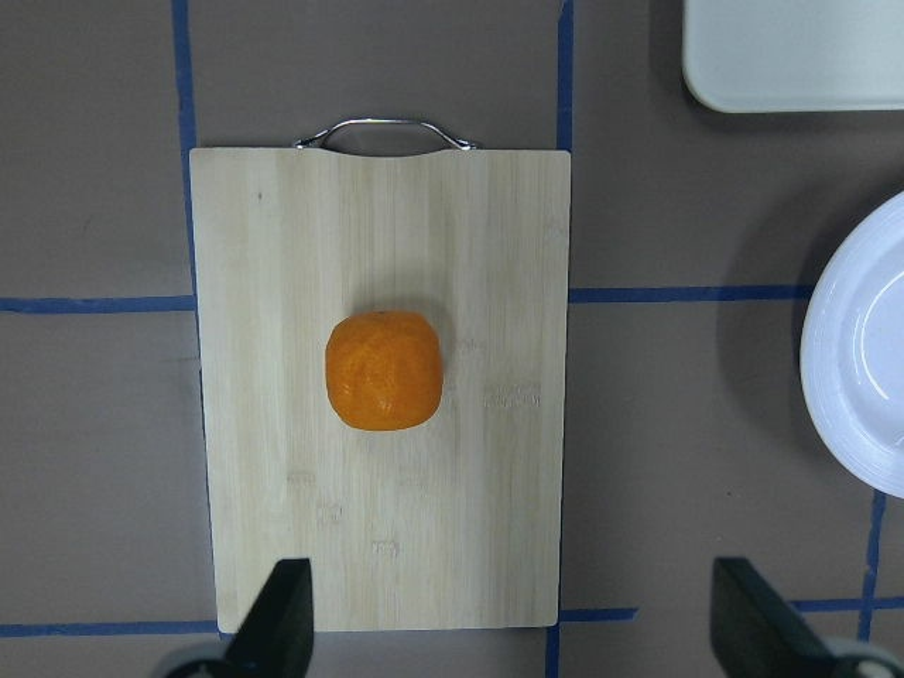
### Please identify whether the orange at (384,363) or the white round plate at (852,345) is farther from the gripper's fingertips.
the white round plate

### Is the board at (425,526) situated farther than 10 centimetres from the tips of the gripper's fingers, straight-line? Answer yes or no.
yes

